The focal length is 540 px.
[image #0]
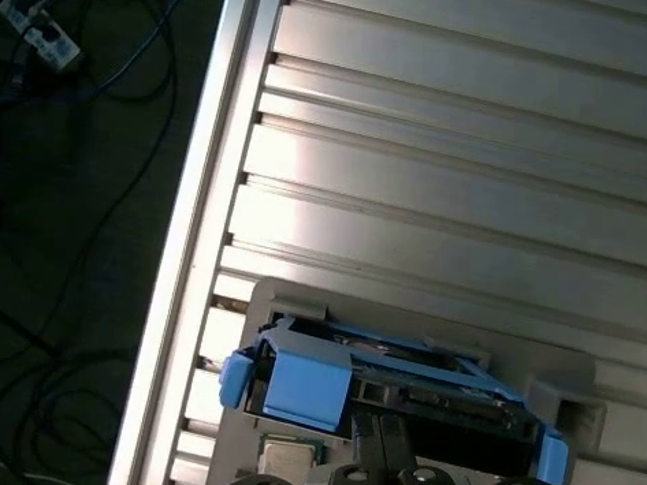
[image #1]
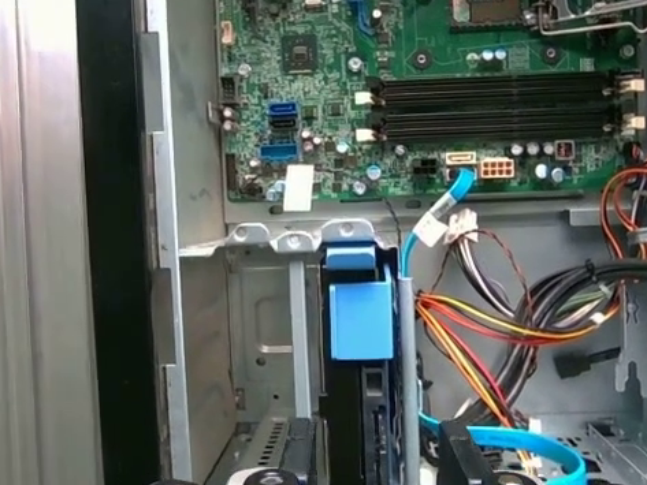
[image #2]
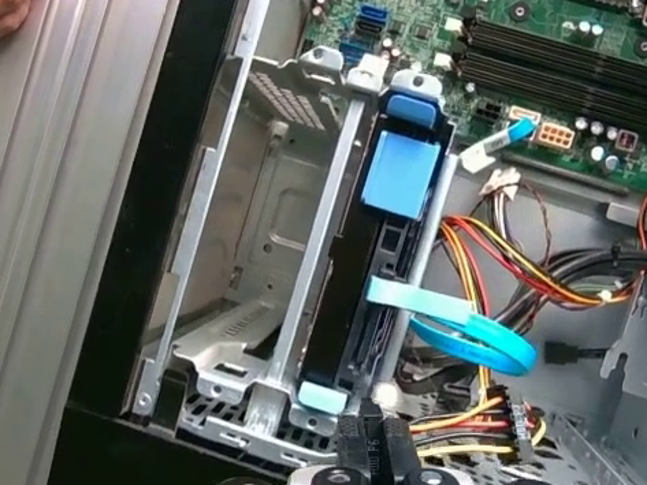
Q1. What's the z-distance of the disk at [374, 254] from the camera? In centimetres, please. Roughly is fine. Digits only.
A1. 19

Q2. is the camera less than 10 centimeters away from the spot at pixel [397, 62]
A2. no

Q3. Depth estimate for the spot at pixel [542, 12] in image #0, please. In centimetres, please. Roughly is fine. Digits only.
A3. 34

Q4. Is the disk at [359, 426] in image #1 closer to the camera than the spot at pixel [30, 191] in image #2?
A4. yes

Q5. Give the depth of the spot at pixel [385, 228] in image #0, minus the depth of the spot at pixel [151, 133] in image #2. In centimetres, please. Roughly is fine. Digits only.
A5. 16

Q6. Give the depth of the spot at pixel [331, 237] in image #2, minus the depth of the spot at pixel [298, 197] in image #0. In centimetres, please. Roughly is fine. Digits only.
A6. -15

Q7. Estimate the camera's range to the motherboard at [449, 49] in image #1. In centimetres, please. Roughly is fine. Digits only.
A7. 31

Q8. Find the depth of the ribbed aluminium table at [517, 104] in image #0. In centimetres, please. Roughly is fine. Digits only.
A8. 34

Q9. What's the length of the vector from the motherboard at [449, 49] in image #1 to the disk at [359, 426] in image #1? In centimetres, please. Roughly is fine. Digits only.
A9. 22

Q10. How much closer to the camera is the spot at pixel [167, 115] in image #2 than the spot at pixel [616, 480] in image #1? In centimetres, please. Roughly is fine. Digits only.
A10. 9

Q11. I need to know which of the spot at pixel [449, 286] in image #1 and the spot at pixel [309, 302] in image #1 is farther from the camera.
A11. spot at pixel [449, 286] in image #1

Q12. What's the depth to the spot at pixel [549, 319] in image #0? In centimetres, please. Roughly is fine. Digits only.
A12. 34

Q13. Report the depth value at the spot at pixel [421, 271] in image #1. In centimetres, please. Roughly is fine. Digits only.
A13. 33

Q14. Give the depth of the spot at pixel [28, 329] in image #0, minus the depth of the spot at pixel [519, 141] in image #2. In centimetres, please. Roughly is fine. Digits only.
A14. 84

